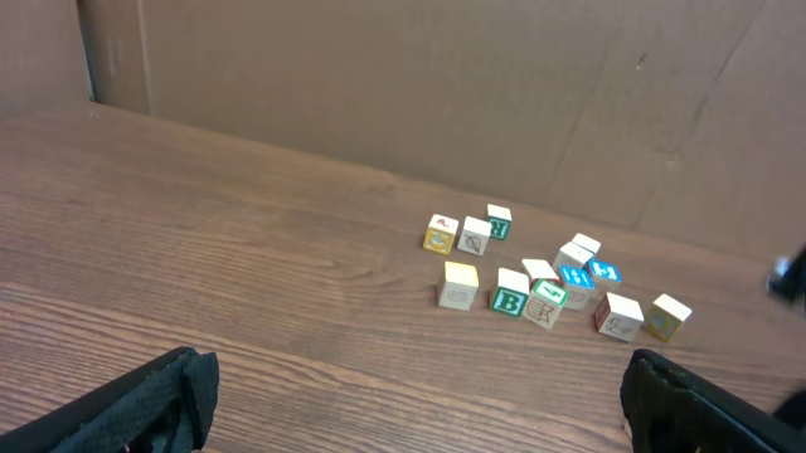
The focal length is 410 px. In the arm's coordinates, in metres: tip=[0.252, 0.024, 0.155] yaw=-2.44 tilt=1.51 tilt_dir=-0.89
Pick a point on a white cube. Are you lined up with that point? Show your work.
White cube: at (476, 228)
Where the gripper would land if it went straight down: below the image
Error right in the image ≈ 0.112 m
Error up in the image ≈ 0.334 m
Image right, in the arm's axes = (cos(yaw), sin(yaw)) = (cos(-2.44), sin(-2.44)) = (-0.764, -0.645)
Image up, in the arm's axes = (-sin(yaw), cos(yaw)) = (0.645, -0.764)
Move = error right × image right + error up × image up = 0.112 × (-0.764, -0.645) + 0.334 × (0.645, -0.764) = (0.130, -0.327) m
Goal = tip + move = (0.252, 0.024) + (0.130, -0.327) = (0.382, -0.303) m
Distance to move = √(0.130² + (-0.327)²) = 0.352 m
Lined up (within 0.02 m)? 0.352 ≥ 0.02, so no
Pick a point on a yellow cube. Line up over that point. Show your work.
Yellow cube: at (668, 313)
Where the gripper would land if it went straight down: below the image
Error right in the image ≈ 0.294 m
Error up in the image ≈ 0.236 m
Image right, in the arm's axes = (cos(yaw), sin(yaw)) = (cos(-2.44), sin(-2.44)) = (-0.764, -0.645)
Image up, in the arm's axes = (-sin(yaw), cos(yaw)) = (0.645, -0.764)
Move = error right × image right + error up × image up = 0.294 × (-0.764, -0.645) + 0.236 × (0.645, -0.764) = (-0.072, -0.370) m
Goal = tip + move = (0.252, 0.024) + (-0.072, -0.370) = (0.180, -0.346) m
Distance to move = √((-0.072)² + (-0.370)²) = 0.377 m
Lined up before moving (within 0.02 m)? 0.377 ≥ 0.02, so no
